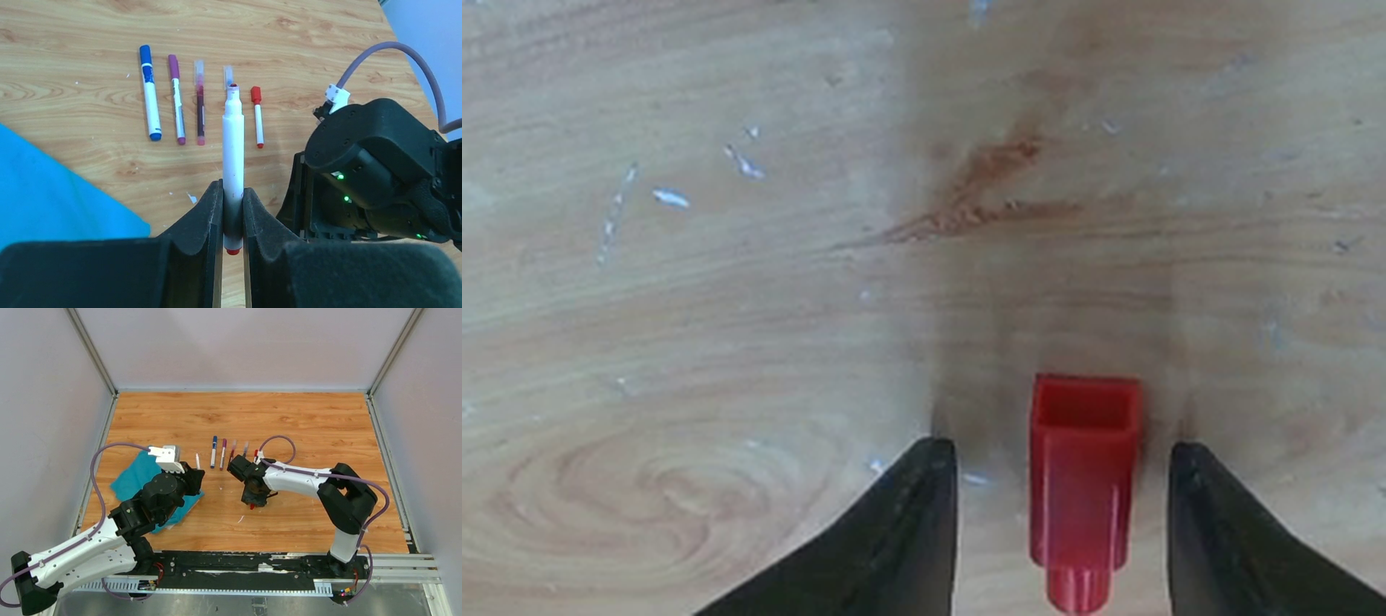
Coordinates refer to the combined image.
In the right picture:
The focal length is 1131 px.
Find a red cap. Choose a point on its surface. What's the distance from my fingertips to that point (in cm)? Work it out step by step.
Where the fingertips would meet: at (1021, 467), depth ≈ 14.9 cm
Red cap: at (1083, 492), depth ≈ 14.1 cm
Ahead = object depth − fingertip depth = 14.1 − 14.9 = -0.8 cm
Right of the fingertips ≈ 0.8 cm
Down from the fingertips ≈ 0.2 cm
Total distance = √(ahead² + right² + down²) = √((-0.8)² + 0.8² + 0.2²) = 1.1 cm
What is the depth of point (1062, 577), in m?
0.15
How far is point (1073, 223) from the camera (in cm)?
13.1
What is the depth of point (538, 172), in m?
0.13
